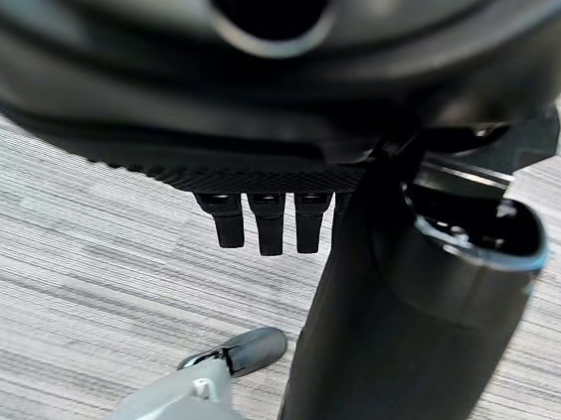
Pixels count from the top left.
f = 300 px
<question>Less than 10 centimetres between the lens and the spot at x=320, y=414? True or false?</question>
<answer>true</answer>
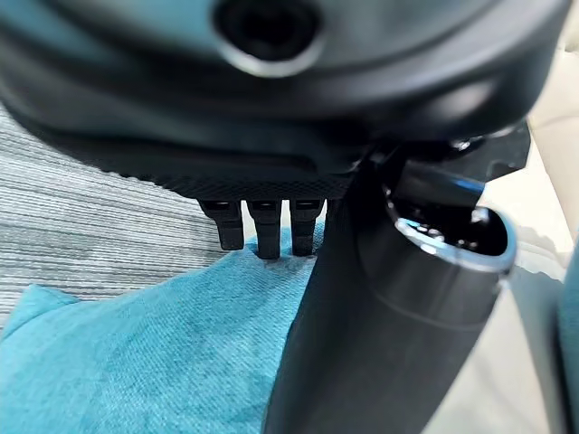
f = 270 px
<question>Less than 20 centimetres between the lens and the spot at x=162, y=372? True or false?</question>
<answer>true</answer>
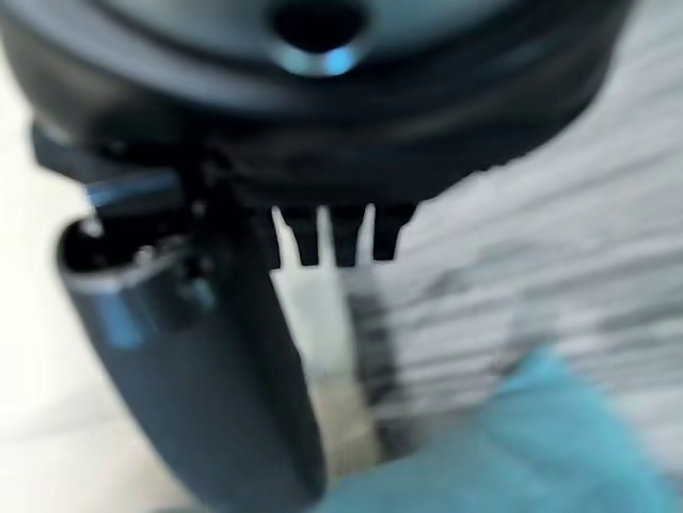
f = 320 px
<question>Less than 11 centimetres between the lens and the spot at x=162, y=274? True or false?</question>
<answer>true</answer>
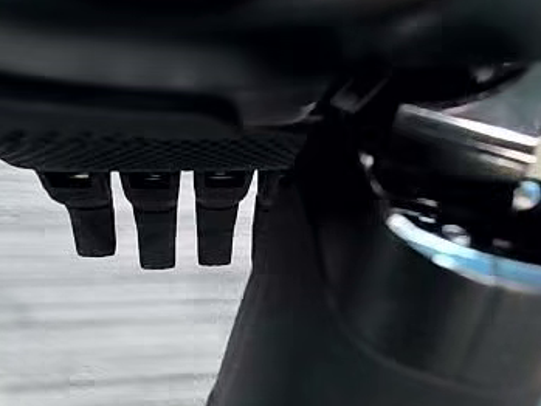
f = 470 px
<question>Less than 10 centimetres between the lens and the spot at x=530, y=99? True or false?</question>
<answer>true</answer>
